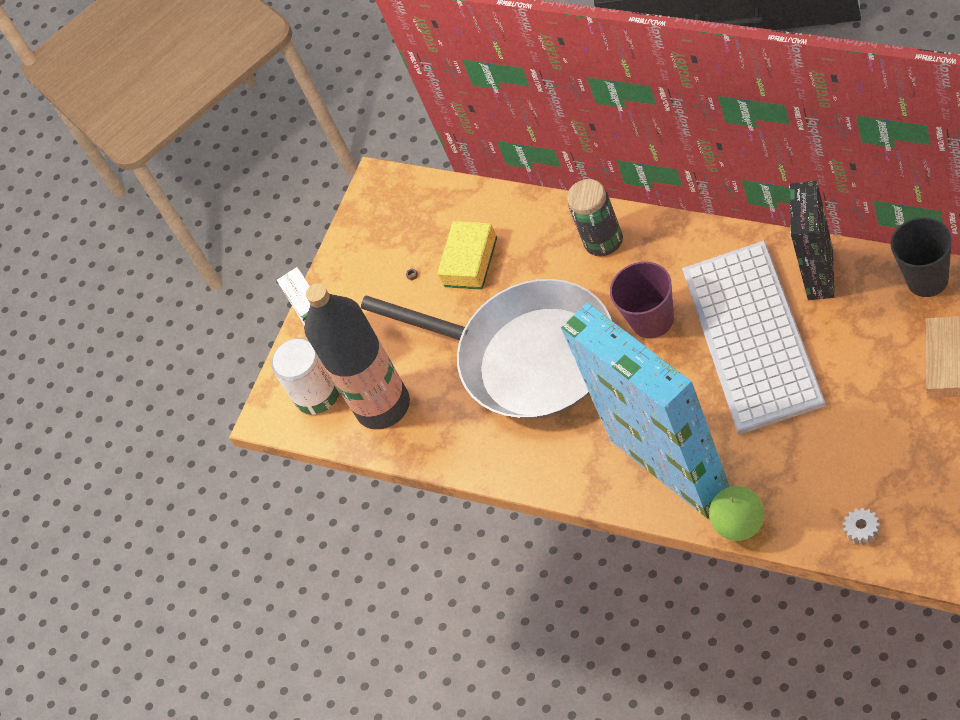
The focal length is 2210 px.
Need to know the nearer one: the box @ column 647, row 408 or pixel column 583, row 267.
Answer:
the box @ column 647, row 408
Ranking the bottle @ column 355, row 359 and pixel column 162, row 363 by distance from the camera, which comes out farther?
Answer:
pixel column 162, row 363
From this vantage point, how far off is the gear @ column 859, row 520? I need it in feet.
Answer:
10 ft
